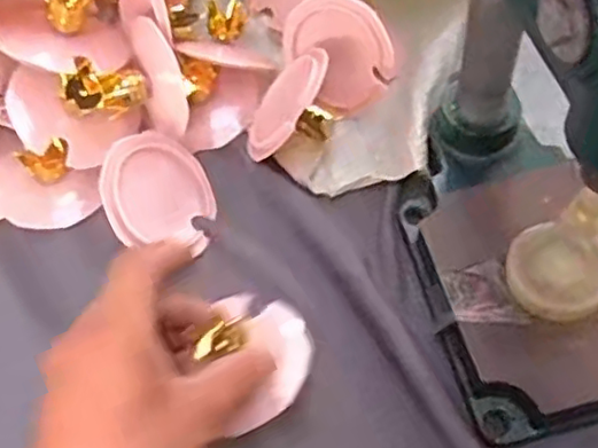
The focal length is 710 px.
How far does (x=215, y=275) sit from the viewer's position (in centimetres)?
40.9

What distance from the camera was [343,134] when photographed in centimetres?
44.5

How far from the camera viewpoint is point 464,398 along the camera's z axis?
35.6 cm

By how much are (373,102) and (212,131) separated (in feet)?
0.440

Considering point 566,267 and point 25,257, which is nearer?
point 566,267

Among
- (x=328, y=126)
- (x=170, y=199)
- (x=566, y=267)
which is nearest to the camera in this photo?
(x=566, y=267)

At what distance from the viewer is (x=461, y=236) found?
1.277 feet

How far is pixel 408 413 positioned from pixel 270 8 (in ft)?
0.955

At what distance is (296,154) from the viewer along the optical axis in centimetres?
44.0

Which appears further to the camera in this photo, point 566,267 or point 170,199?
point 170,199

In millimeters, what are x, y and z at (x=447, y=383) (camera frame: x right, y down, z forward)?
(75, 81, 359)

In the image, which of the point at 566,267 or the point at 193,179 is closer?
the point at 566,267

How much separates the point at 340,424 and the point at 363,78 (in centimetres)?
21.8

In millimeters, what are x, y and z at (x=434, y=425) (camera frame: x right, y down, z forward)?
(67, 99, 347)

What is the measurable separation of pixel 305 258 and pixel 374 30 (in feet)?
0.473

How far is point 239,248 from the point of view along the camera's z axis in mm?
416

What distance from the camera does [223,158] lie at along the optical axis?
0.447 meters

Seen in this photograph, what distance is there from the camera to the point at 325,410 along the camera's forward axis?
360mm

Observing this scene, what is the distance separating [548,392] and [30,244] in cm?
30.2

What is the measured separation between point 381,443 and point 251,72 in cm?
25.6

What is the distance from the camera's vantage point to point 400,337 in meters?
0.367

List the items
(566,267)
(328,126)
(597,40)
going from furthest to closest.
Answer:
1. (328,126)
2. (566,267)
3. (597,40)

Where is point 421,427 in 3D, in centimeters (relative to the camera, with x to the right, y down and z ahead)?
(6.1, 10.1, 34.8)
